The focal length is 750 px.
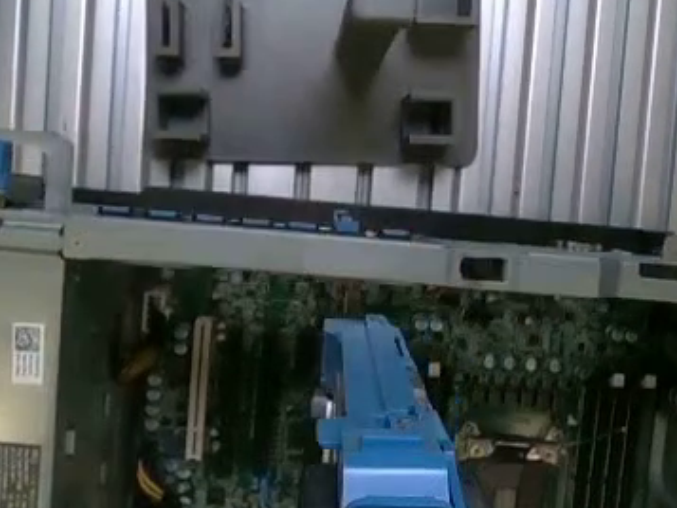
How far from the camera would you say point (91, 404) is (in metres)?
0.36

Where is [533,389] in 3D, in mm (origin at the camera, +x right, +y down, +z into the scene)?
(123, 85, 470)

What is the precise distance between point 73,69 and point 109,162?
0.06m

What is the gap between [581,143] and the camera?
0.48 meters

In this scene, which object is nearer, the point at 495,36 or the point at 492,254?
the point at 492,254

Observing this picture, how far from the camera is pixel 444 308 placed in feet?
1.53

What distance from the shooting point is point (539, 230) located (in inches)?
18.29

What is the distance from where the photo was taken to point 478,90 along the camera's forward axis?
0.47m

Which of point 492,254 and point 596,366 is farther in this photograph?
point 596,366

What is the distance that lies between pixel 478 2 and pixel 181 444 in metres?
0.33

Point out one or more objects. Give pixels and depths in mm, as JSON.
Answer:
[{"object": "blue carrier", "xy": [391, 489], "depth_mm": 120}]

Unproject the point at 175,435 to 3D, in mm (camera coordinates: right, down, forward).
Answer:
(-101, 112, 458)

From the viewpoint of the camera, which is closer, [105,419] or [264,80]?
[105,419]

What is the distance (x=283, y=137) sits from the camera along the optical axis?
46.4cm

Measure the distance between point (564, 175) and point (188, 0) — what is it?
25.9cm

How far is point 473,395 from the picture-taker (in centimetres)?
46.8

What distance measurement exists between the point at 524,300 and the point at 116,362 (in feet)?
0.81

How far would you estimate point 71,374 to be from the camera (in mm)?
324
